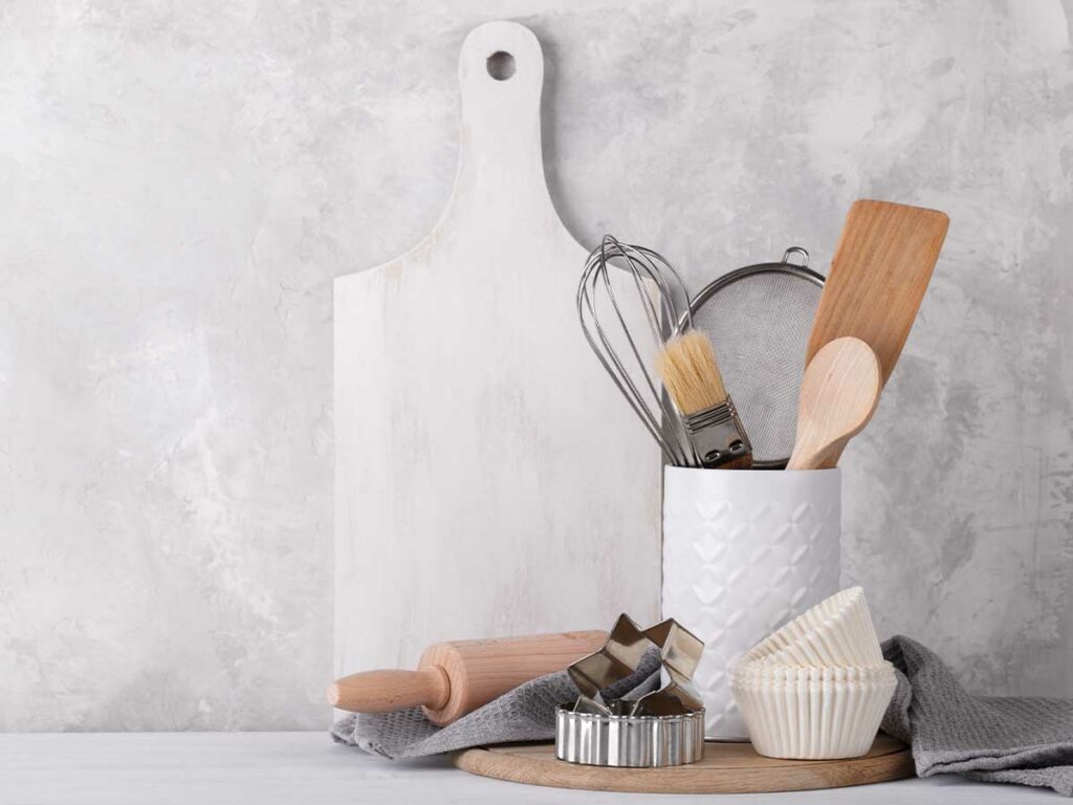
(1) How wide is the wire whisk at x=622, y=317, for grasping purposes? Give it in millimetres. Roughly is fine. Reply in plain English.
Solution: The wire whisk at x=622, y=317: about 65 mm.
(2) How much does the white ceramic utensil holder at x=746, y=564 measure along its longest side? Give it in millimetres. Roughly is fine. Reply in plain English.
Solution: It measures roughly 149 mm.
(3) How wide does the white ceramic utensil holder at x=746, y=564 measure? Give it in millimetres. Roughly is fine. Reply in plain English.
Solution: 98 mm wide.
